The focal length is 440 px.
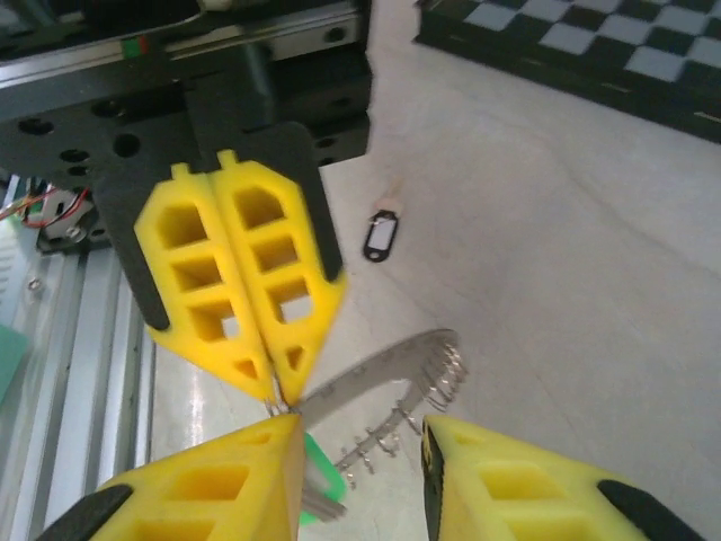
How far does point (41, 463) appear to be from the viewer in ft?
0.913

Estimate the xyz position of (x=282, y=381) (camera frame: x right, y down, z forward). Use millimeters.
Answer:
(-19, 28, 113)

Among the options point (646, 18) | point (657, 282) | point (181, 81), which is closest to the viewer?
point (181, 81)

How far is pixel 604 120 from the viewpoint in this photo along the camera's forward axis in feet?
1.353

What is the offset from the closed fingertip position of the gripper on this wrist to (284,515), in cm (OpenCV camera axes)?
(-1.3, 0.6, -1.9)

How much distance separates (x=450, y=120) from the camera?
1.393 ft

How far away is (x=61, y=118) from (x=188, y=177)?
32 mm

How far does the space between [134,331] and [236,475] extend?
0.292m

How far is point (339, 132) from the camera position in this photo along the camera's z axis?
0.483 ft

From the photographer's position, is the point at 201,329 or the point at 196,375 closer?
the point at 201,329

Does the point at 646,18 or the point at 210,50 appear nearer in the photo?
the point at 210,50

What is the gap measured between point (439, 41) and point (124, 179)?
18.01 inches

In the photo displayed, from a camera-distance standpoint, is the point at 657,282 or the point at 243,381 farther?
the point at 657,282

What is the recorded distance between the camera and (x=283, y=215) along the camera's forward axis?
0.113 m

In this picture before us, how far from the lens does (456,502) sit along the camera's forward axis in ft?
0.205

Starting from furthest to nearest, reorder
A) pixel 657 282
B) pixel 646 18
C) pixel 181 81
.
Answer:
pixel 646 18 → pixel 657 282 → pixel 181 81

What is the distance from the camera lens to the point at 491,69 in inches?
18.19

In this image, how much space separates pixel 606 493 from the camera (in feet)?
0.198

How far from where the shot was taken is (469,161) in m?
0.394

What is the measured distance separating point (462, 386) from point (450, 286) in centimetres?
7.5

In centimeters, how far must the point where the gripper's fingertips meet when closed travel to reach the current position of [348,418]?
19.8

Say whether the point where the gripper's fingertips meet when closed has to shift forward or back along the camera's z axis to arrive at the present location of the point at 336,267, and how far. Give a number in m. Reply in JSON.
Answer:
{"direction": "forward", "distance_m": 0.020}

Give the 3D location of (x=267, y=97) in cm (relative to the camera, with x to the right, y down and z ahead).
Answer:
(-2.1, -4.2, 10.5)

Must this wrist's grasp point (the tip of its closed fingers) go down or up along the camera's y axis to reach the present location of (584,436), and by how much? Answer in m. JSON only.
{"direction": "down", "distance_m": 0.065}

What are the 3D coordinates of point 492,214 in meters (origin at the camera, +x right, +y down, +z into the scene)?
(0.112, -0.047, 0.361)

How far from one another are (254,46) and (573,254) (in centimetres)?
30.2

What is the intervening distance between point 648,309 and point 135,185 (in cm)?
33.3
